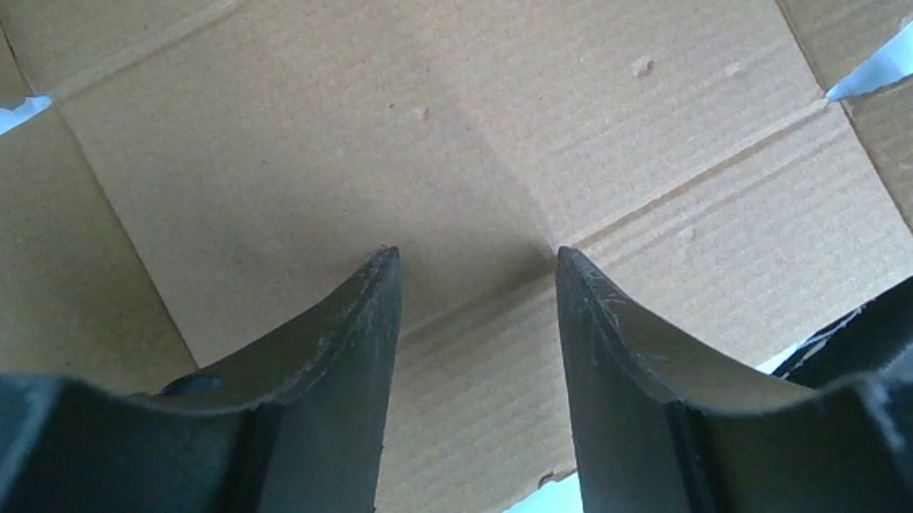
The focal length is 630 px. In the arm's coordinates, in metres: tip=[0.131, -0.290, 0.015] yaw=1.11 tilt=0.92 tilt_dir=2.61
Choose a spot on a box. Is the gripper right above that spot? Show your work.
Box: at (473, 25)
Spot straight below the gripper: (473, 261)
Error right in the image: about 0.001 m
Error up in the image: about 0.057 m
Image right, in the arm's axes = (cos(yaw), sin(yaw)) = (cos(1.11), sin(1.11)) = (0.445, 0.896)
Image up, in the arm's axes = (-sin(yaw), cos(yaw)) = (-0.896, 0.445)
Move = error right * image right + error up * image up = 0.001 * (0.445, 0.896) + 0.057 * (-0.896, 0.445) = (-0.051, 0.026) m
New position = tip + move = (0.131, -0.290) + (-0.051, 0.026) = (0.080, -0.264) m
Length of the move = sqrt((-0.051)^2 + 0.026^2) = 0.057 m
Lined up (within 0.02 m)? 0.057 >= 0.02, so no
